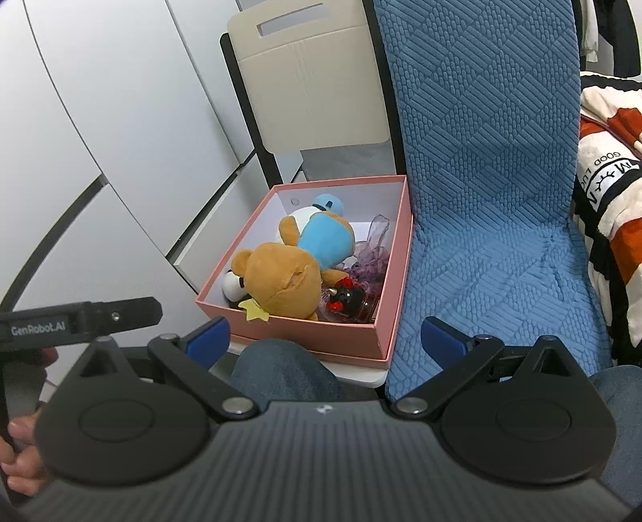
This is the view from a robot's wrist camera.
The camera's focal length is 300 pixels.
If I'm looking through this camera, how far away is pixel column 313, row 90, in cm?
50.6 cm
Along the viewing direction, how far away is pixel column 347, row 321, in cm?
44.3 cm
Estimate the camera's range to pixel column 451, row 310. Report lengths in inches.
17.6 in
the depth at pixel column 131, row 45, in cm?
40.0 cm
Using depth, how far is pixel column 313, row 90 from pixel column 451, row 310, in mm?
465 mm
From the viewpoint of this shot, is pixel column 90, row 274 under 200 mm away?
no
